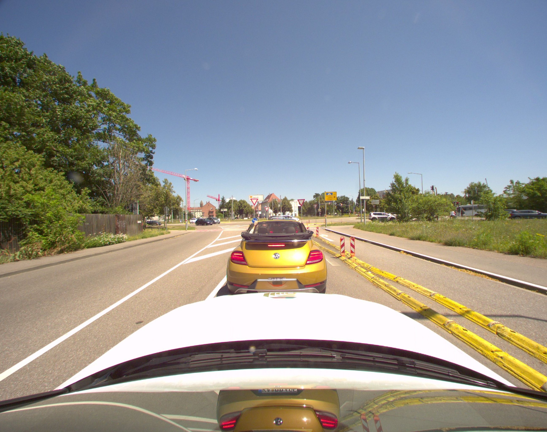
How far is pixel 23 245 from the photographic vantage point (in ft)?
29.5

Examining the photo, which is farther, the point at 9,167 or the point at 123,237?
the point at 123,237

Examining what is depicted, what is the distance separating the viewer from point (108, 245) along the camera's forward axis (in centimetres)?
1308

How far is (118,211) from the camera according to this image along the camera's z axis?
47.6 feet

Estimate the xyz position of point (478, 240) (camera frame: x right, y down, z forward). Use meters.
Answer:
(7.74, 0.98, 7.88)

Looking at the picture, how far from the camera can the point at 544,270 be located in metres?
4.76

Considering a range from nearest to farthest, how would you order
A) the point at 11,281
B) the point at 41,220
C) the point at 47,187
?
1. the point at 11,281
2. the point at 41,220
3. the point at 47,187

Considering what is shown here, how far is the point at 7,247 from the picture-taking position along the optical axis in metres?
8.57

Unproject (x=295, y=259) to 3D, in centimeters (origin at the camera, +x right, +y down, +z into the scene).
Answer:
(29, 71, 334)

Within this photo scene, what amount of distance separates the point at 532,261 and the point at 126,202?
76.6 feet

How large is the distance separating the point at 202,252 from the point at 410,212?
2261 centimetres

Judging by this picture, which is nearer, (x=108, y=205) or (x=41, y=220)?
(x=41, y=220)

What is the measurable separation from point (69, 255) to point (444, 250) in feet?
52.6

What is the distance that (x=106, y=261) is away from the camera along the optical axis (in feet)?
26.8

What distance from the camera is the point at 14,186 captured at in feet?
32.0

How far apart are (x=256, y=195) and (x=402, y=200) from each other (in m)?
16.7

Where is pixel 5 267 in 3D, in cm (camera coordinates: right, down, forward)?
(-940, 182, 708)

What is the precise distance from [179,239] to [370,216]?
31.3 meters

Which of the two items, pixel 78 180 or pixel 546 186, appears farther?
pixel 546 186

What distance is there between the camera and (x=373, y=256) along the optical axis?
7.42m

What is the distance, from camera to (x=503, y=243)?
7296 millimetres

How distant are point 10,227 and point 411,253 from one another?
54.1 ft

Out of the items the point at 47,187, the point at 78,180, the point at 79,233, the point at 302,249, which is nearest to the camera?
the point at 302,249
